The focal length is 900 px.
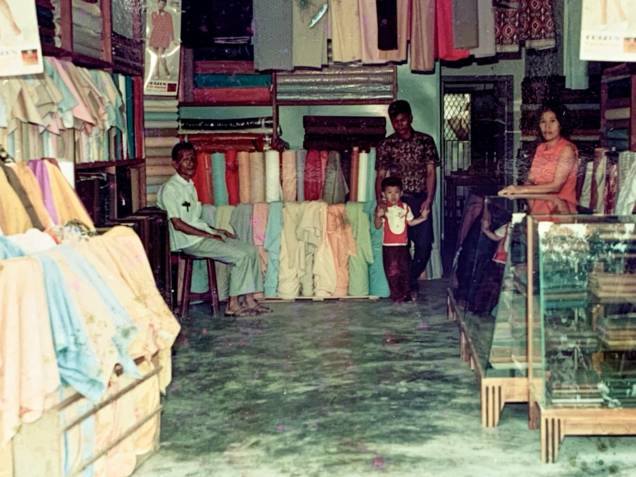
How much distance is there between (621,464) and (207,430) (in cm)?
188

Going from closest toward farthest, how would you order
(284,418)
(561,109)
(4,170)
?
(4,170) → (284,418) → (561,109)

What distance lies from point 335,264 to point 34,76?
3405 mm

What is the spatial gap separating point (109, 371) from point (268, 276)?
4.46 metres

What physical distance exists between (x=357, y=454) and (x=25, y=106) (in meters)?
2.65

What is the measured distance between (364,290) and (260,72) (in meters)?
2.25

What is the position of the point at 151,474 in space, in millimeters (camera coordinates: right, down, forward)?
(-688, 972, 3732)

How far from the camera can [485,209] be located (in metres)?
5.39

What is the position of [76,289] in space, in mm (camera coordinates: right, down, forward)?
(-871, 184, 3262)

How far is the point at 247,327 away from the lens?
6.72 meters

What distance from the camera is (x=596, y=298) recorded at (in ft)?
12.5

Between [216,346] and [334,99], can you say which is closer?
[216,346]

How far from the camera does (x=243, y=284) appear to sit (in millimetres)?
7149

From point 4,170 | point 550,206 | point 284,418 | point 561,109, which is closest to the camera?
point 4,170

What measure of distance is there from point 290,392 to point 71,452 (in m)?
1.81

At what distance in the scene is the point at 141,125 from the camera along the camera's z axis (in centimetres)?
736

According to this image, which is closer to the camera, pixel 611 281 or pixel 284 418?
pixel 611 281

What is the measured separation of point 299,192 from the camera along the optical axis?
26.4ft

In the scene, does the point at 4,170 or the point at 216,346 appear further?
the point at 216,346

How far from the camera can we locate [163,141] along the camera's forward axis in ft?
25.7

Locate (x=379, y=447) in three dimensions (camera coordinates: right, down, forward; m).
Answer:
(0.28, 0.93, 4.00)

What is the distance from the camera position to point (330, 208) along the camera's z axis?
7768 mm

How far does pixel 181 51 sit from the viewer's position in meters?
8.09
